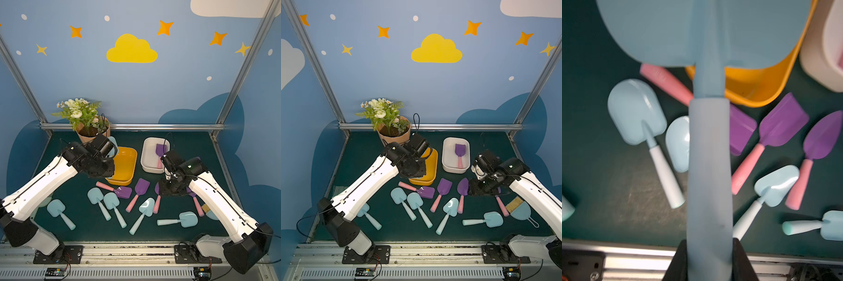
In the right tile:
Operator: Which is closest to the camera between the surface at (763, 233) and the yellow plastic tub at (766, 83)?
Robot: the yellow plastic tub at (766, 83)
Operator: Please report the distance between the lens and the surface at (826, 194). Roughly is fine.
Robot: about 36 centimeters
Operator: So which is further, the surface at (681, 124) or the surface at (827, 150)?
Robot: the surface at (827, 150)
